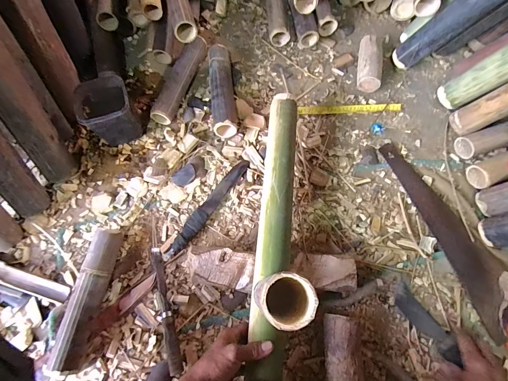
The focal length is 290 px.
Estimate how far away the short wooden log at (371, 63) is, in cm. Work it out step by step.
Endpoints: (371, 34), (368, 93)
True size ≈ 15.9 cm
Size in pixels = √((371 − 368)² + (93 − 34)²) = 59 px
Depth = focal length × true size / size in pixels = 290 × 15.9 / 59 = 78.2 cm
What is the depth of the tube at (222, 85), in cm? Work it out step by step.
Endpoints: (215, 43), (227, 139)
True size ≈ 24.7 cm
Size in pixels = √((227 − 215)² + (139 − 43)²) = 97 px
Depth = focal length × true size / size in pixels = 290 × 24.7 / 97 = 73.8 cm
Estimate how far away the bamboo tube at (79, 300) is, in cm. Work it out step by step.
Endpoints: (110, 231), (60, 371)
True size ≈ 29.3 cm
Size in pixels = √((110 − 60)² + (371 − 231)²) = 149 px
Depth = focal length × true size / size in pixels = 290 × 29.3 / 149 = 57.0 cm
